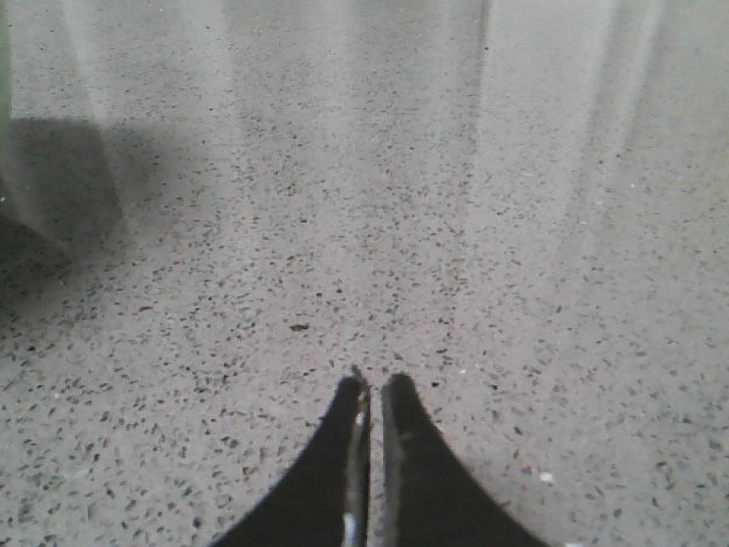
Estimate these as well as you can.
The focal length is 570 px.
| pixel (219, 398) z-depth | 16.7 centimetres |
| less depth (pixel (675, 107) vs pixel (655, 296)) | pixel (655, 296) |
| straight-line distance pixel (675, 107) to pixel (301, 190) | 23.0 centimetres |
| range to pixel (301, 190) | 26.2 centimetres |
